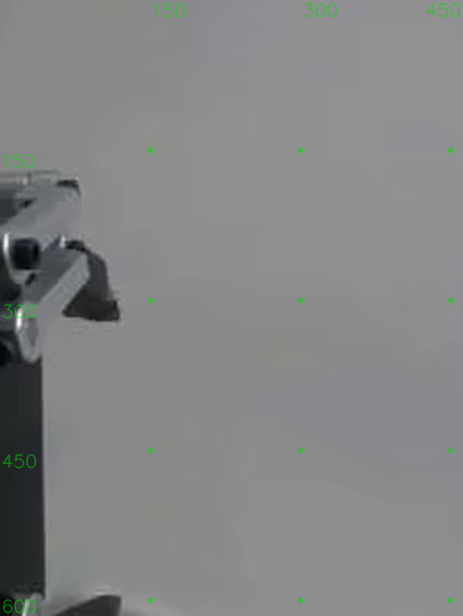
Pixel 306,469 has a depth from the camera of 55.7 cm.
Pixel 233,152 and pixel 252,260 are 9.1 cm apart.
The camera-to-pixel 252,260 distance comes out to 58.8 cm.
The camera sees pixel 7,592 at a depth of 15.6 cm.
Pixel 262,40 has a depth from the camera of 61.0 cm.
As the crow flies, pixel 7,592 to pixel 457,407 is 47.0 cm.
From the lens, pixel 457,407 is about 55.8 cm away.
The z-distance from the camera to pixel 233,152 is 60.0 cm.
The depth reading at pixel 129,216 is 60.0 cm.
